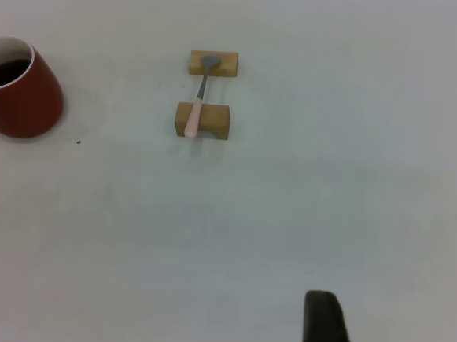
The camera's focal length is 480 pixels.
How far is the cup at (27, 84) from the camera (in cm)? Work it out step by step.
Physical span ≈ 10.7 cm
Edge pixels: (27, 43), (27, 138)
Span in pixels = 138 - 43 = 95 px
Distance = focal length * physical span / span in pixels = 480 * 10.7 / 95 = 54.1 cm
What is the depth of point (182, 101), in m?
0.592
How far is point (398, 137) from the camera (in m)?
0.571
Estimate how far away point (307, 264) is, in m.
0.493
